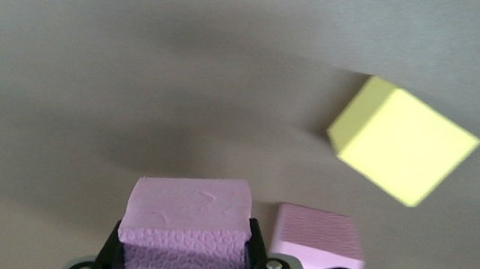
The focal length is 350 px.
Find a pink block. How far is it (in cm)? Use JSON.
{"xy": [185, 227], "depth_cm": 13.0}
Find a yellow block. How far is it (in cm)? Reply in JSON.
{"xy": [389, 134], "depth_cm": 23.0}
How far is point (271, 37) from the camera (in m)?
0.286
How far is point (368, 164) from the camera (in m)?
0.238
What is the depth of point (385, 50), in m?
0.269
